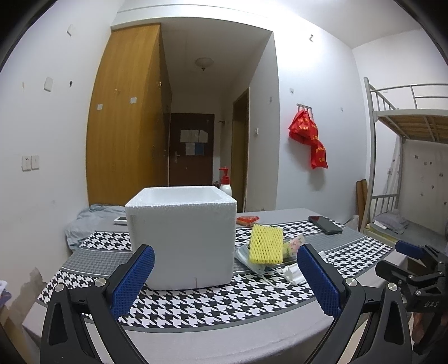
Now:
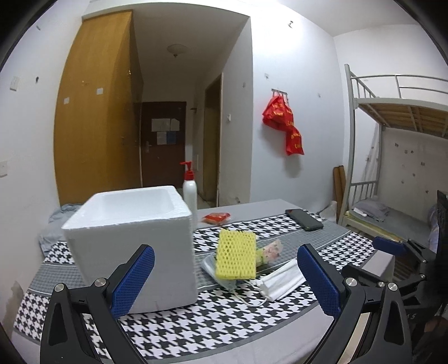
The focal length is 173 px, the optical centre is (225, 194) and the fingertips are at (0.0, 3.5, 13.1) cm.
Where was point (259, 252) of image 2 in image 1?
[286, 245]
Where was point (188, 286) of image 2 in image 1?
[226, 266]
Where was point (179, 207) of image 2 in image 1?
[226, 198]
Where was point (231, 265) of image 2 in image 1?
[262, 252]
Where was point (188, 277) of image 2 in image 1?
[227, 258]
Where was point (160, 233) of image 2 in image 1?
[206, 219]
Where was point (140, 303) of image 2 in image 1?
[179, 280]
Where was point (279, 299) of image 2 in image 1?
[301, 284]
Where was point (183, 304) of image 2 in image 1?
[218, 284]
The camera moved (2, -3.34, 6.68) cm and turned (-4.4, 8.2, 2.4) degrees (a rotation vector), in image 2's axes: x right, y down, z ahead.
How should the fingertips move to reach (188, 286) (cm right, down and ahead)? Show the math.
In image 1: (226, 266)
Lens distortion: too large to triangulate
Estimated depth ≈ 23.2 cm
Right of the camera ≈ -5.6 cm
Down from the camera ≈ 13.9 cm
Offset = (right, down, depth) − fingertips = (-5.6, 13.9, 23.2) − (0.0, 3.5, 13.1) = (-5.6, 10.4, 10.1) cm
Between the fingers? no
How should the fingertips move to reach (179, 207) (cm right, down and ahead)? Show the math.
In image 1: (226, 198)
Lens distortion: small
With the camera's turn undone = (226, 198) rotated by (4.4, -8.2, -2.4) degrees = (201, 185)
Parallax in x = 201 − 179 = 22 px
Pixels from centre = 201 − 225 = -24 px
Depth = (focal length × move right − pixels from centre × move ahead) / parallax = (173 × 2 − (-24) × 6.68) / 22 = (346 − (-160.32)) / 22 = 506.32 / 22 = 23.0 cm
Right of the camera ≈ -6.3 cm
Down from the camera ≈ 1.7 cm
Offset = (right, down, depth) − fingertips = (-6.3, 1.7, 23.0) − (0.0, 3.5, 13.1) = (-6.3, -1.8, 9.9) cm
Between the fingers? no
